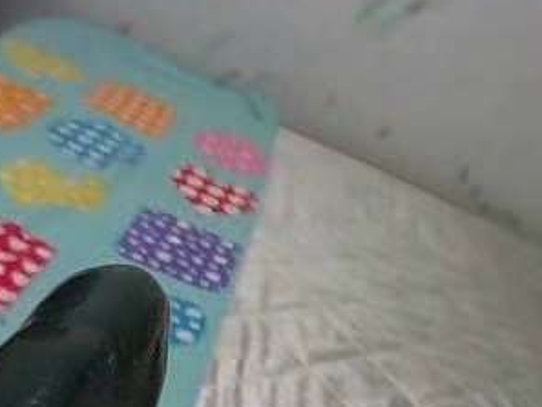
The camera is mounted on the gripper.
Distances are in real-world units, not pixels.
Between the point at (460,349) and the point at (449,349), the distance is 0.8 in.
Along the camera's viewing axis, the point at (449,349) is 35.2 in out.
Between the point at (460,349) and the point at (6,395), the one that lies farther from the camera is the point at (460,349).
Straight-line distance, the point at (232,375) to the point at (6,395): 25.1 in.
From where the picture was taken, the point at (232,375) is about 27.2 in away.
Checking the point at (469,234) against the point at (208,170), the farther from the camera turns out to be the point at (469,234).
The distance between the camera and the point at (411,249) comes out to 44.1 in.
